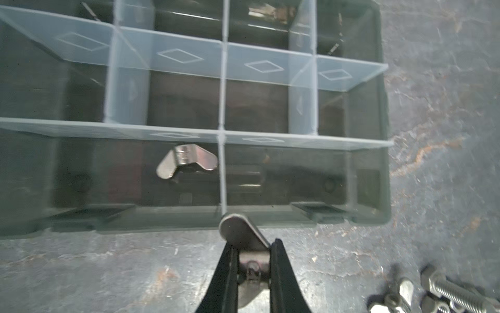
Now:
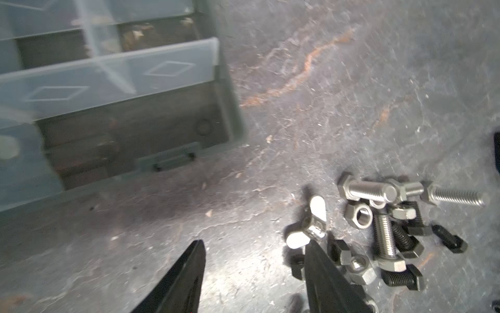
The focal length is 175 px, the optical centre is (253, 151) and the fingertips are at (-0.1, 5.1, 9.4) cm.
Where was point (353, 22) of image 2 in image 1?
[464, 131]
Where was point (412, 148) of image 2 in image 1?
[493, 263]
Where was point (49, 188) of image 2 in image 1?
[220, 198]
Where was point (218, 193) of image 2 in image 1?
[325, 244]
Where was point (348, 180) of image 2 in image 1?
[434, 274]
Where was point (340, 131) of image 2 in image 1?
[433, 225]
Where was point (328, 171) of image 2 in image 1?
[416, 258]
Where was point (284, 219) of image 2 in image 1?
[370, 287]
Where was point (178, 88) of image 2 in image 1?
[321, 148]
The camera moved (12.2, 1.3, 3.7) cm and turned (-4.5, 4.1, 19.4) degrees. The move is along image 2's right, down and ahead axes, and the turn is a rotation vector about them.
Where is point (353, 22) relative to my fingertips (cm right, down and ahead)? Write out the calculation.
Match in image 1: (464, 131)
Lens distortion: small
Corrected for the turn = (464, 131) rotated by (4.5, -4.1, -19.4) degrees = (421, 55)
Disparity in x = 421 - 353 = 68 px
Pixels from centre = 421 - 253 = 168 px
Depth = (focal length * move right - pixels from centre * move ahead) / disparity = (175 * 12.2 - 168 * 3.7) / 68 = (2135 - 621.6) / 68 = 1513.4 / 68 = 22.3 cm
Right of the camera: about 12.8 cm
Down from the camera: about -15.4 cm
From the fingertips = (right, down, depth) - fingertips = (12.8, -15.4, 22.3) - (-0.1, 5.1, 9.4) = (12.9, -20.5, 12.9) cm
Would closing now pinch that exact spot? no
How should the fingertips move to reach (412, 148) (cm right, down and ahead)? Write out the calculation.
Match in image 1: (493, 263)
Lens distortion: small
Corrected for the turn = (493, 263) rotated by (4.5, -4.1, -19.4) degrees = (473, 163)
Disparity in x = 473 - 412 = 61 px
Pixels from centre = 473 - 253 = 220 px
Depth = (focal length * move right - pixels from centre * move ahead) / disparity = (175 * 12.2 - 220 * 3.7) / 61 = (2135 - 814) / 61 = 1321 / 61 = 21.7 cm
Right of the camera = (x - centre x) * depth / focal length = (412 - 253) * 21.7 / 175 = 19.7 cm
Down from the camera = (y - centre y) * depth / focal length = (148 - 151) * 21.7 / 175 = -0.4 cm
From the fingertips = (right, down, depth) - fingertips = (19.7, -0.4, 21.7) - (-0.1, 5.1, 9.4) = (19.8, -5.5, 12.3) cm
Would closing now pinch that exact spot? no
